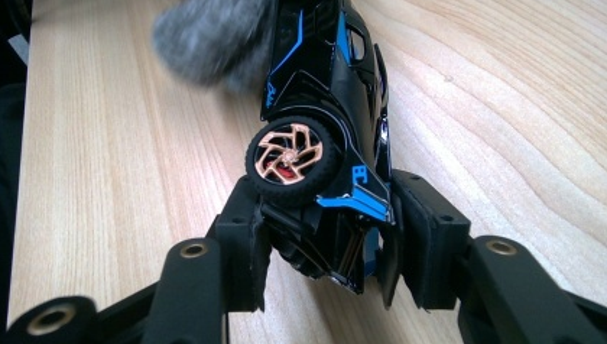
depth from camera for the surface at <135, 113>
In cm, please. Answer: 18.7
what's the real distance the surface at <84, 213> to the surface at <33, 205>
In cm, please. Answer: 3.5
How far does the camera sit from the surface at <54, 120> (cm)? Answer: 19.8
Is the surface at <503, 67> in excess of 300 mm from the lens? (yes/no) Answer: No
